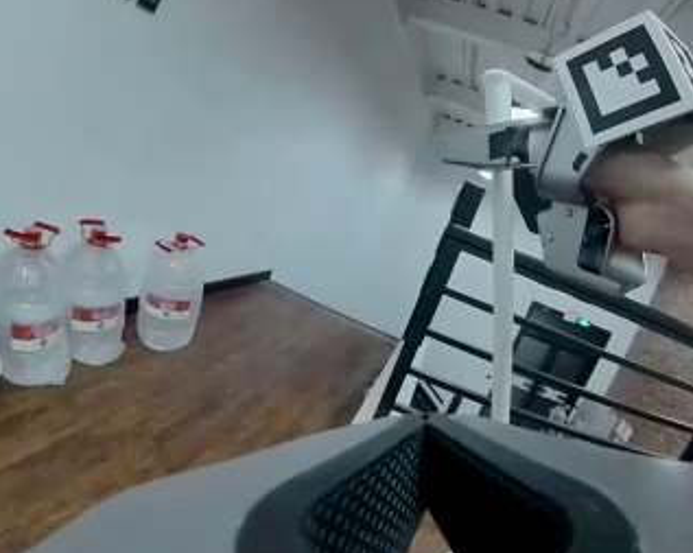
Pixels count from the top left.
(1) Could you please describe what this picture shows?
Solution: A gripper's view of a room with large clear bottles standing on a wooden floor by a pale wall, a dark railing, and a hand at the right holding a device with a black-and-white marker cube and gripping a white pole.
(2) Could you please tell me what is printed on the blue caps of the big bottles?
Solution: The caps are red, not blue.
(3) How much more depth does the spot at pixel 283,278 have than the spot at pixel 193,125? (in feet)
Solution: 5.3
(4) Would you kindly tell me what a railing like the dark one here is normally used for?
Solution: It keeps people from falling and gives them something to hold.
(5) Depth of the handle at 501,263 from the viewer? (in feet)
Solution: 0.9
